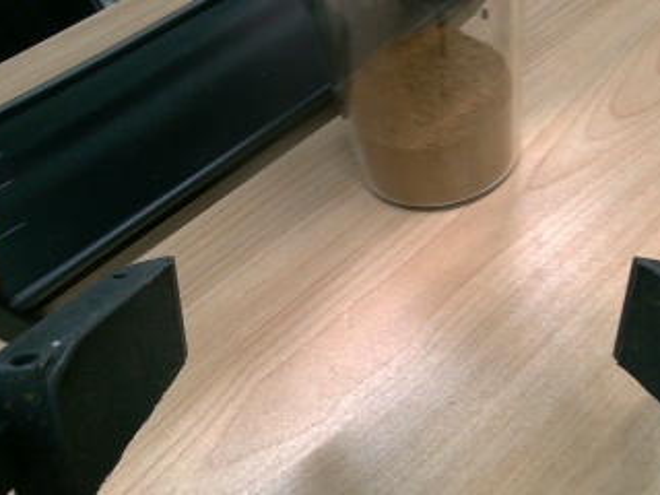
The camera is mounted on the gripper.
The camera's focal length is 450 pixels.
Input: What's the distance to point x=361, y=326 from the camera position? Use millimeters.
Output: Somewhere near 120 mm.
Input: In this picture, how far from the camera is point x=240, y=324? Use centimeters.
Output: Roughly 13.2 cm from the viewpoint.
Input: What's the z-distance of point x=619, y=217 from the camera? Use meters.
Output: Point x=619, y=217 sits about 0.119 m away.
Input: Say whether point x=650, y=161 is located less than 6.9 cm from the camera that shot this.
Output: No
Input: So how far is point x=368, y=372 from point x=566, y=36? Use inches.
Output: Somewhere around 6.9 in.
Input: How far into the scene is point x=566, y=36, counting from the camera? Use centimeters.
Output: About 19.1 cm.
